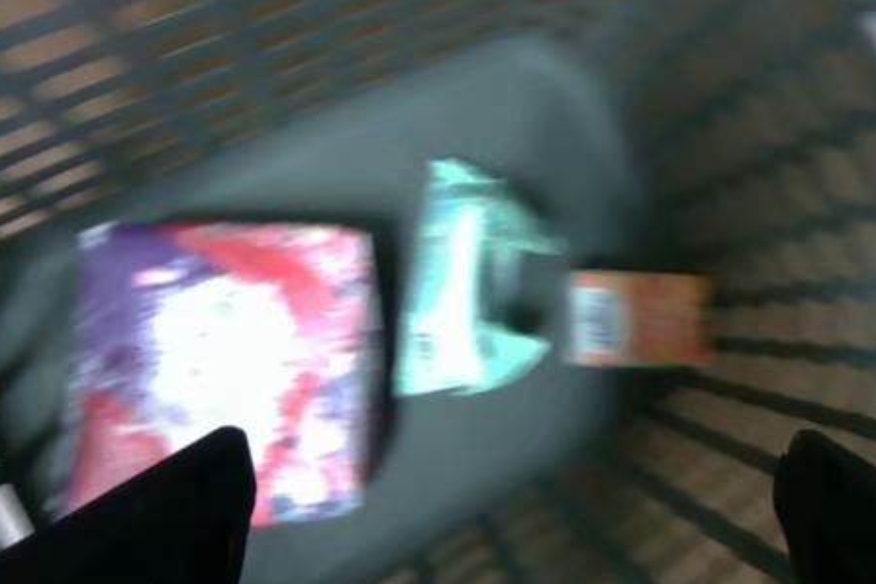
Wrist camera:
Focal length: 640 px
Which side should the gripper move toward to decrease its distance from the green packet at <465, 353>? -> left
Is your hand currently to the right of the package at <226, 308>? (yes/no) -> yes
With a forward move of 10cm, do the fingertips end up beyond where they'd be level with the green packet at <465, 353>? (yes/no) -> no
